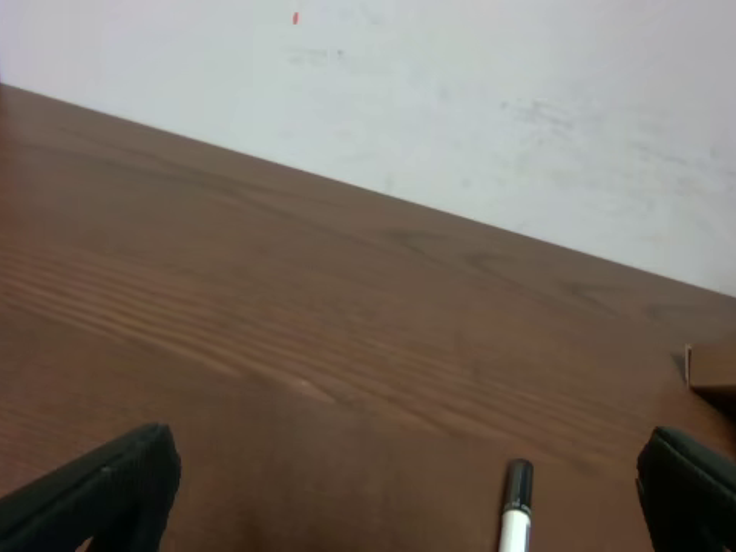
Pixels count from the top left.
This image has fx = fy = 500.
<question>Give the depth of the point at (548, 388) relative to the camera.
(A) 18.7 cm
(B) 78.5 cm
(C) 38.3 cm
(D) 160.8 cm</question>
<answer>(C) 38.3 cm</answer>
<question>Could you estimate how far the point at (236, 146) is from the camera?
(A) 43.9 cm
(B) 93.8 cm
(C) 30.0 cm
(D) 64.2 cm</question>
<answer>(D) 64.2 cm</answer>
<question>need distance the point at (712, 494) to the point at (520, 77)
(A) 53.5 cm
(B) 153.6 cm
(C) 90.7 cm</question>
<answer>(A) 53.5 cm</answer>
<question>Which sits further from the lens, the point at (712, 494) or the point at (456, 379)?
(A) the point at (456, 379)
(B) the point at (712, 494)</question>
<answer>(A) the point at (456, 379)</answer>
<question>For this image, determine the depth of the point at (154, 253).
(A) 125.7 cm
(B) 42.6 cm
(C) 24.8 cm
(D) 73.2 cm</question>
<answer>(B) 42.6 cm</answer>
